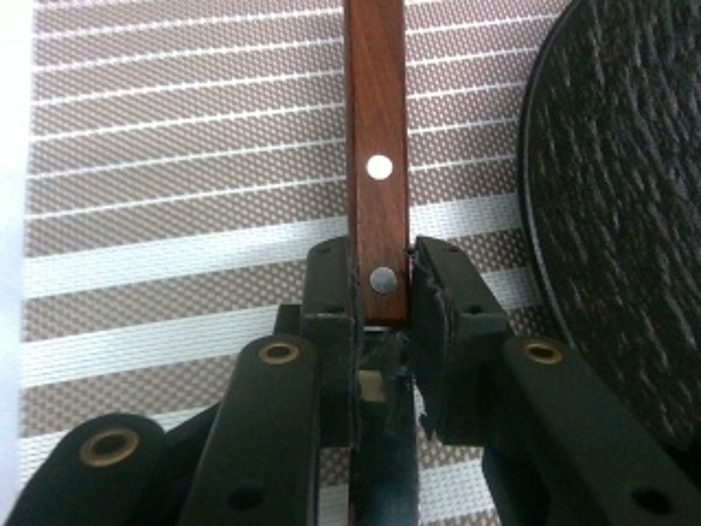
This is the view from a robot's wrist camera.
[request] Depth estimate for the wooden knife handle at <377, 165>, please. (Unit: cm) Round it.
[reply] 10
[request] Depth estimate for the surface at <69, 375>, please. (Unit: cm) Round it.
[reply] 11
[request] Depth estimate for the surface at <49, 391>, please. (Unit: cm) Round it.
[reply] 11
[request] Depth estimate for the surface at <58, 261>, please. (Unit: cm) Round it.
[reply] 12
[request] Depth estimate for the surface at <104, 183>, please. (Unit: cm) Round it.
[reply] 13
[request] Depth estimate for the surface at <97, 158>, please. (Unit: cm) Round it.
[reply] 13
